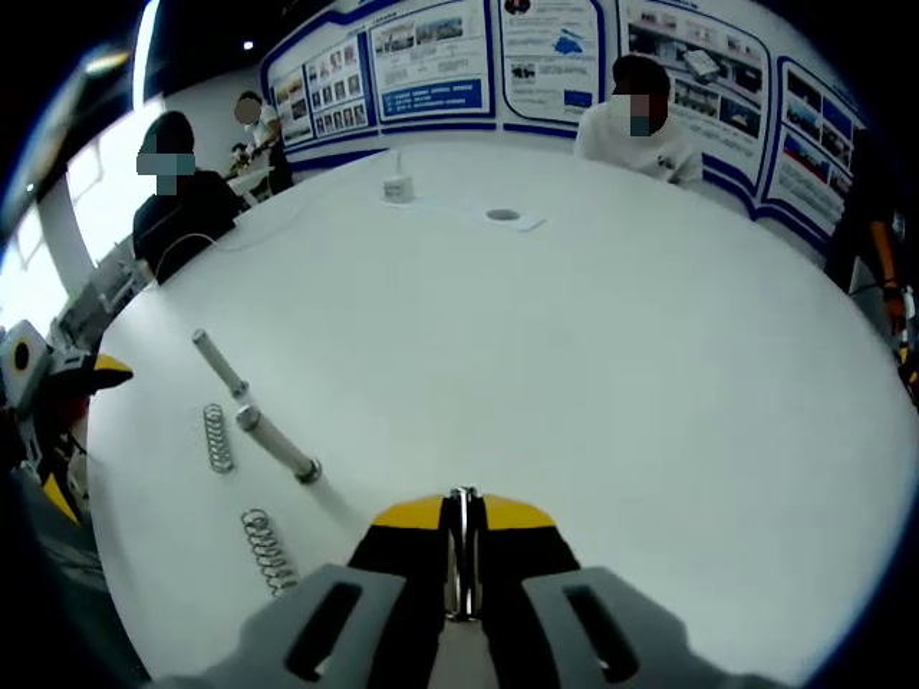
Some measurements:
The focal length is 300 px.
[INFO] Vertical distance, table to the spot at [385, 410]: 0.0 cm
